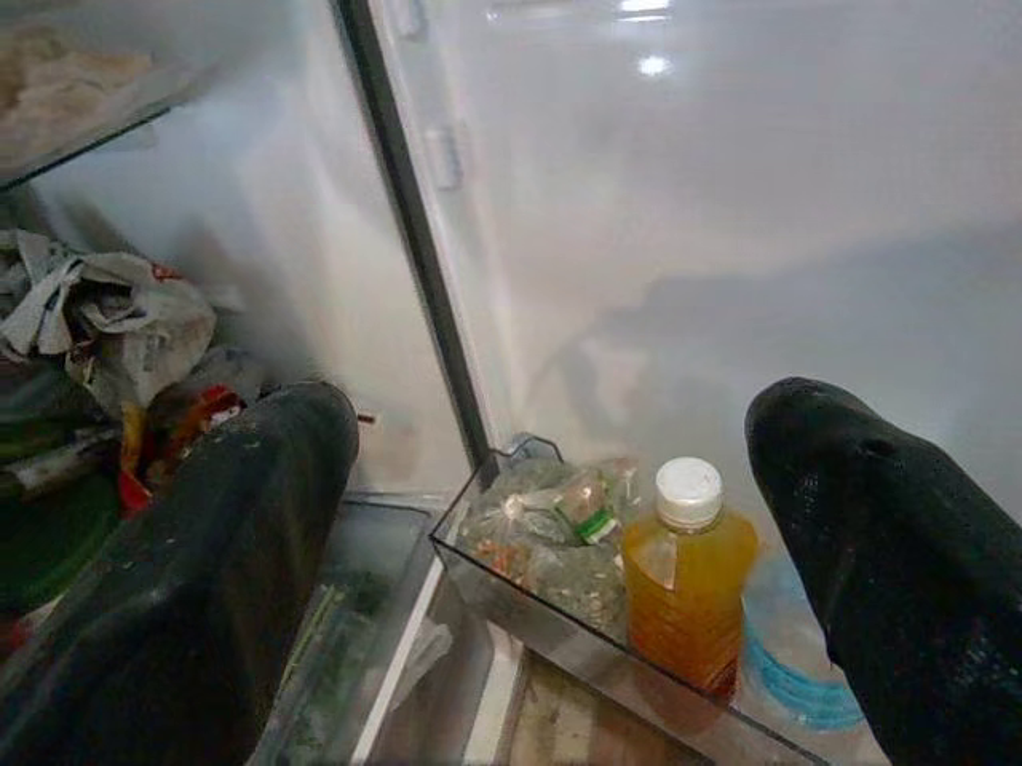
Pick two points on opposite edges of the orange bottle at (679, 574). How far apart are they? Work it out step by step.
Physical size ≈ 5.9 cm
Edge pixels: (624, 566), (743, 584)
Size in the image = √((743 - 624)² + (584 - 566)²) = 120 px
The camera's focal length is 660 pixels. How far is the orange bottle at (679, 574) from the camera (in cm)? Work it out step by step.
Depth = focal length · physical size / size in the image = 660 · 5.9 / 120 = 32.5 cm
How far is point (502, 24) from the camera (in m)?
0.331
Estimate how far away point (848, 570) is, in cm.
7.5
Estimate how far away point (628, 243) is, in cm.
37.8
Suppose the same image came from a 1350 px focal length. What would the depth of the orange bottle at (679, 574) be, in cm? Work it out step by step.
Depth = focal length · physical size / size in the image = 1350 · 5.9 / 120 = 66.4 cm
